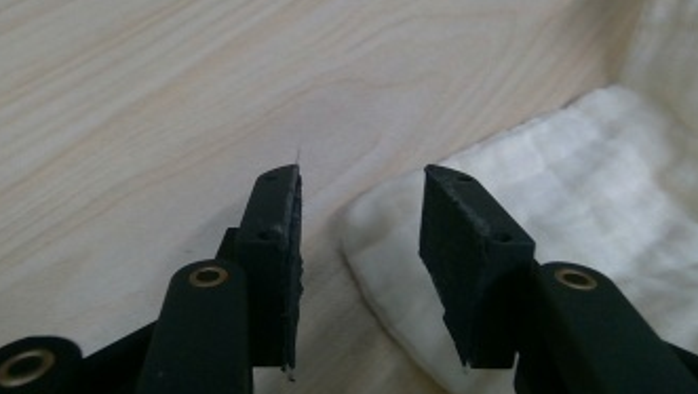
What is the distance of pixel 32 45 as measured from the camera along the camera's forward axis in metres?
0.142

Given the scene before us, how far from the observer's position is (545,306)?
67 millimetres

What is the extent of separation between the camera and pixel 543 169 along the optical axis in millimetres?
134

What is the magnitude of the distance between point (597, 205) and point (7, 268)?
15.9 cm

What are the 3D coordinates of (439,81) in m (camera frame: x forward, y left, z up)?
(0.145, -0.028, 0.037)

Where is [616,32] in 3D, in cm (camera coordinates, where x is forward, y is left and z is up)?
(15.6, -9.0, 5.6)

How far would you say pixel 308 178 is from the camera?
0.424 feet

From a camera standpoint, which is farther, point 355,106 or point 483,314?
point 355,106

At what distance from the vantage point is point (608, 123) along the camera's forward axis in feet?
0.463

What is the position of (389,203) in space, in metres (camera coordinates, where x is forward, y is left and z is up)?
(0.127, -0.011, -0.002)

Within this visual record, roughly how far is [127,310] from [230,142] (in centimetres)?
5.3

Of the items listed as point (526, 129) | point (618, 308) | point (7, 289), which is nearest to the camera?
point (618, 308)

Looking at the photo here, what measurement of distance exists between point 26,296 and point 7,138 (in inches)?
1.96

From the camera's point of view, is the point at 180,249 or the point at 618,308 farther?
the point at 180,249

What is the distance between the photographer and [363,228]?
0.407ft

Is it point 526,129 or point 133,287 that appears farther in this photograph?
point 526,129

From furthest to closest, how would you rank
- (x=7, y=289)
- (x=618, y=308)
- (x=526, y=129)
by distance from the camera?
1. (x=526, y=129)
2. (x=7, y=289)
3. (x=618, y=308)

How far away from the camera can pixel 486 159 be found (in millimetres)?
134

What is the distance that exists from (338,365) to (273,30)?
10.6 cm

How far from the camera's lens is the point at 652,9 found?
0.528 ft

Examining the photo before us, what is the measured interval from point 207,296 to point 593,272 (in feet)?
0.192

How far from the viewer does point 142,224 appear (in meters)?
0.121
